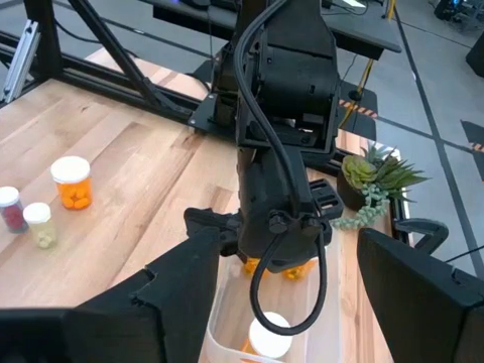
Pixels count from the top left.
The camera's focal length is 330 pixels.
[request] how far sideways is the white cap seen at (70, 167) from the tool tip
Round it. Tell me briefly.
[reply] 10 in to the left, more or less.
[request] How far in front of the tool tip does the white cap seen at (70, 167) sit along the gripper's pointing direction, ignoring sideways offset? Round it. Tell me briefly.
[reply] Approximately 12 in.
